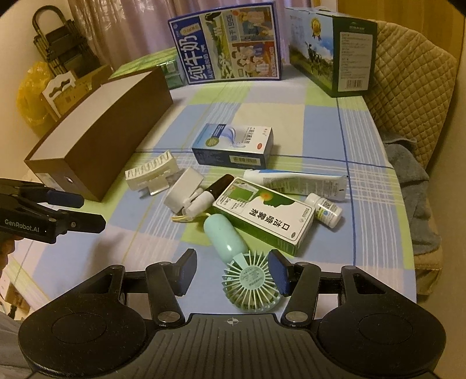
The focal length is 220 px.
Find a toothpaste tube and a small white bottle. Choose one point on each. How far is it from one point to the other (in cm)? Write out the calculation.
Toothpaste tube: pixel (294, 182), depth: about 27.9 cm
Small white bottle: pixel (327, 210), depth: about 24.5 cm
Difference across the image: about 4.9 cm
Depth difference = 27.9 - 24.5 = 3.4 cm
Distance = sqrt(difference across the image^2 + depth difference^2) = sqrt(4.9^2 + 3.4^2) = 6.0 cm
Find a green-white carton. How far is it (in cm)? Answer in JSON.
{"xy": [263, 216], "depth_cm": 25.2}
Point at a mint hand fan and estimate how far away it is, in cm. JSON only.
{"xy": [252, 284], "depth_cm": 20.1}
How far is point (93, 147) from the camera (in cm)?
32.2
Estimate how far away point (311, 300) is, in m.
0.065
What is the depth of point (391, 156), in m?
0.505
